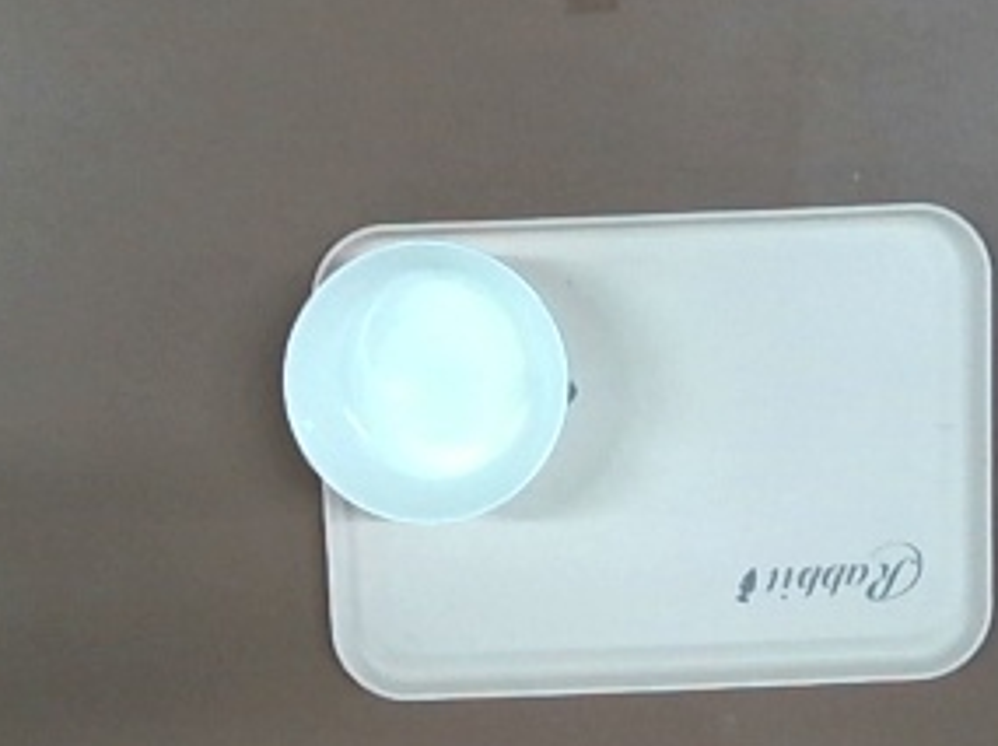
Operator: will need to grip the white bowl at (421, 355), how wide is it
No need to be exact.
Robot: 12 centimeters.
